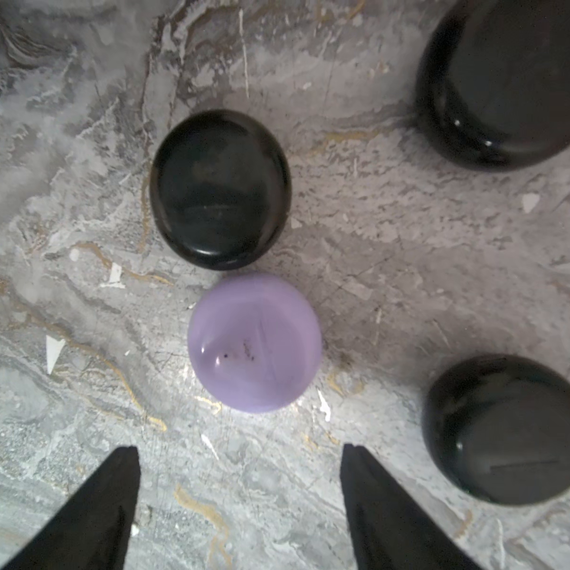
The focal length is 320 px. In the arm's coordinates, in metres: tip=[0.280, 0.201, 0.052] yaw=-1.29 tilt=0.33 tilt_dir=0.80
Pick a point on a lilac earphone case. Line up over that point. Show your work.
Lilac earphone case: at (255, 343)
Spot straight below the gripper: (255, 416)
Offset right in the picture ≈ 0.000 m
Offset up in the picture ≈ 0.027 m
Picture right, in the arm's axes = (cos(yaw), sin(yaw)) = (cos(-1.29), sin(-1.29)) = (0.277, -0.961)
Picture up, in the arm's axes = (-sin(yaw), cos(yaw)) = (0.961, 0.277)
Move = offset right × picture right + offset up × picture up = 0.000 × (0.277, -0.961) + 0.027 × (0.961, 0.277) = (0.026, 0.007) m
Goal = tip + move = (0.280, 0.201) + (0.026, 0.007) = (0.306, 0.208) m
Distance to move = √(0.026² + 0.007²) = 0.027 m
Lined up already (within 0.02 m)? 0.027 ≥ 0.02, so no
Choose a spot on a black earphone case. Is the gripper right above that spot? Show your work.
Black earphone case: at (220, 189)
Spot straight below the gripper: (255, 416)
Offset right in the picture ≈ -0.012 m
Offset up in the picture ≈ 0.075 m
Picture right, in the arm's axes = (cos(yaw), sin(yaw)) = (cos(-1.29), sin(-1.29)) = (0.277, -0.961)
Picture up, in the arm's axes = (-sin(yaw), cos(yaw)) = (0.961, 0.277)
Move = offset right × picture right + offset up × picture up = -0.012 × (0.277, -0.961) + 0.075 × (0.961, 0.277) = (0.069, 0.032) m
Goal = tip + move = (0.280, 0.201) + (0.069, 0.032) = (0.349, 0.233) m
Distance to move = √(0.069² + 0.032²) = 0.076 m
Lined up (within 0.02 m)? 0.076 ≥ 0.02, so no
